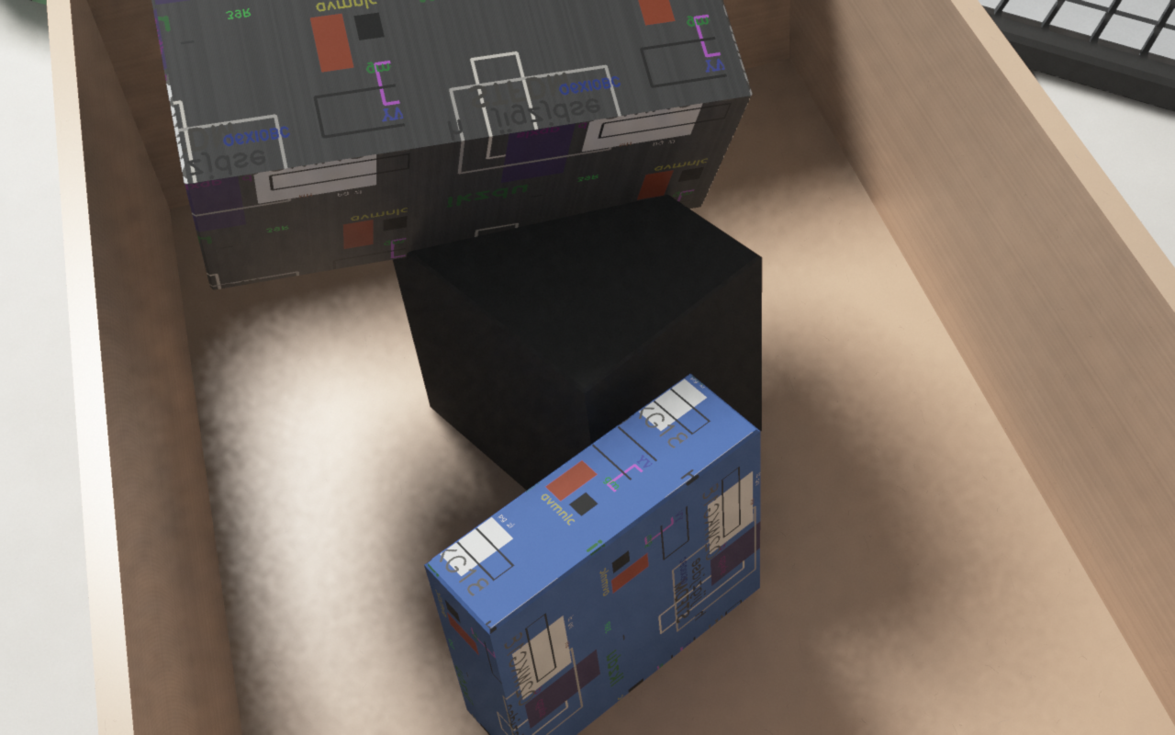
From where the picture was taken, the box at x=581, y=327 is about 42 cm away.
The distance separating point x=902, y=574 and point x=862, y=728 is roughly 5 cm.
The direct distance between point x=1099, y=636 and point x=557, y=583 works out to 17 cm.
